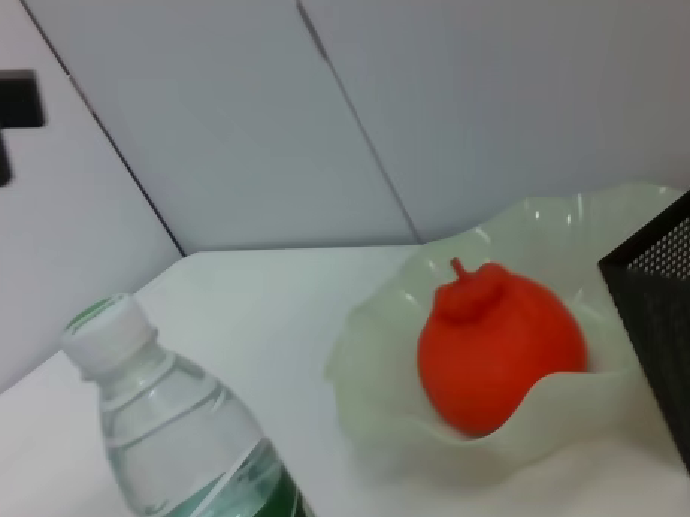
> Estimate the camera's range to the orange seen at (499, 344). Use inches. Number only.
17.8
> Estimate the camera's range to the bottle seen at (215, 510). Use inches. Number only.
13.8
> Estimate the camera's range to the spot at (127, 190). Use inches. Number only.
40.5
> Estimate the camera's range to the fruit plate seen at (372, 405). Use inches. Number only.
18.8
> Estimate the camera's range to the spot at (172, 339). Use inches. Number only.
32.5
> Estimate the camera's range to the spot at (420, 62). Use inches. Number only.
25.2
